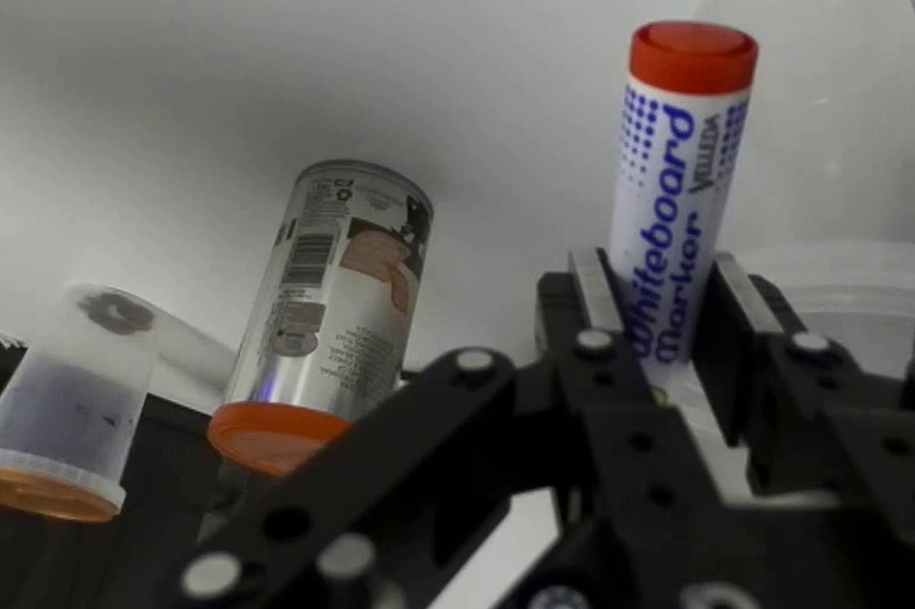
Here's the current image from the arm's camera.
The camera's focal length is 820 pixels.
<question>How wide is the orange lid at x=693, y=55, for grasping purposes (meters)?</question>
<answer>0.019 m</answer>
